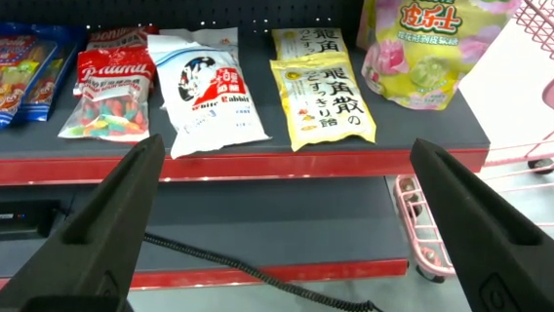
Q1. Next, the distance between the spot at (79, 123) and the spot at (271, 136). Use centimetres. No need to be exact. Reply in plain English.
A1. ~26 centimeters

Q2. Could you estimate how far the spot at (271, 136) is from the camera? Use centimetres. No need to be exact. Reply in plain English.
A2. 44 centimeters, roughly.

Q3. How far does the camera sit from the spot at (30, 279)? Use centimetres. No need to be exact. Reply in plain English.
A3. About 7 centimeters.

